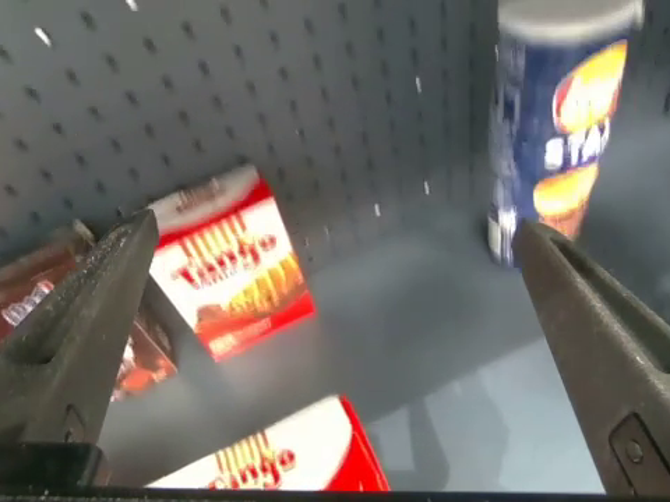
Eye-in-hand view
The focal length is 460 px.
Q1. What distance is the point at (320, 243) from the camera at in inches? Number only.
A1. 16.6

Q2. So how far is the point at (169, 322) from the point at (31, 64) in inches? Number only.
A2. 9.0

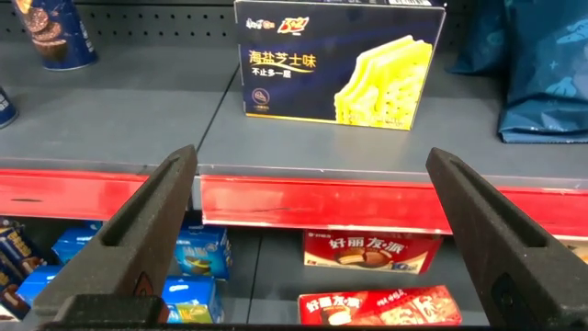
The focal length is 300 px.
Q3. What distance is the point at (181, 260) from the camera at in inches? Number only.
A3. 22.2

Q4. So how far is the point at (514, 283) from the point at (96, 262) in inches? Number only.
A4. 4.0

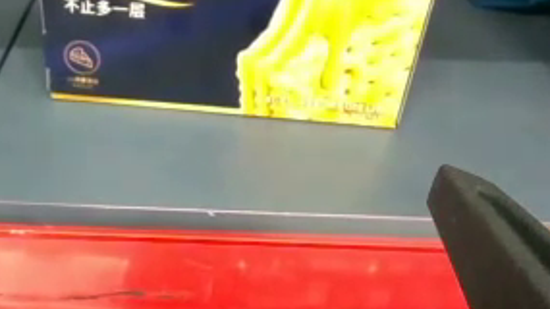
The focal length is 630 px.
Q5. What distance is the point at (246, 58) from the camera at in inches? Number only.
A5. 12.4

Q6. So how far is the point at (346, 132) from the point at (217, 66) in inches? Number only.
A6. 2.7

